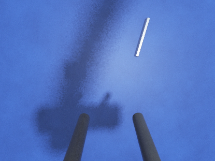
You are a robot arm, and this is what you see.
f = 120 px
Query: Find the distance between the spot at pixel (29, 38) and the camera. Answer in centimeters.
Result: 21.1 centimeters
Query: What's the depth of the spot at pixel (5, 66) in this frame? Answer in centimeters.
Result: 21.5 centimeters
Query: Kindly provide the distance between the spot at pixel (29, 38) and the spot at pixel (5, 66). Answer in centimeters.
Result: 6.8 centimeters
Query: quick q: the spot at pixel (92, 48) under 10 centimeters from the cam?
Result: no
